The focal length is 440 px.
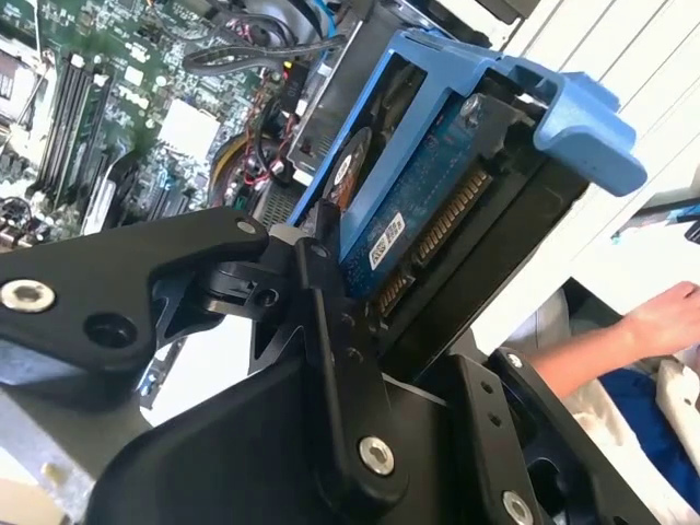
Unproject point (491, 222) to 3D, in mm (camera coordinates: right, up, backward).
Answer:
(31, 8, -94)

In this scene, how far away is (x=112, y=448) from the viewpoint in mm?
61

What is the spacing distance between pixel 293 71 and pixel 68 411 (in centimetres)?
17.8

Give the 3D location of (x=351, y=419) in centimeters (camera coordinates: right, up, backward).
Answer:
(0.0, -2.5, -6.8)

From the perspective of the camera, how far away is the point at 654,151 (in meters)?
0.431

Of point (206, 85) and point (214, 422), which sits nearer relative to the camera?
point (214, 422)

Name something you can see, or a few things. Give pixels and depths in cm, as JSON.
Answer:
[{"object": "disk", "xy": [416, 207], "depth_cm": 11.2}]

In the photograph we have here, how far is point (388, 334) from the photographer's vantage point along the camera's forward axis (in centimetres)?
10.9

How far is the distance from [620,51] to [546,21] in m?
0.076

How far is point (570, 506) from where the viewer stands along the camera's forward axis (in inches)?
3.56

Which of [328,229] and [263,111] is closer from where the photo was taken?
[328,229]

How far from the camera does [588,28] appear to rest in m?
0.374

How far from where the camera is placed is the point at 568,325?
0.763m

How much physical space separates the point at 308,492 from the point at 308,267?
0.053 metres

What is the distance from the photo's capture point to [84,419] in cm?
6.2

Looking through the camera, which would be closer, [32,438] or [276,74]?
[32,438]

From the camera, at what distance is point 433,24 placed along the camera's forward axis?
0.795ft

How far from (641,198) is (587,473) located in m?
0.468
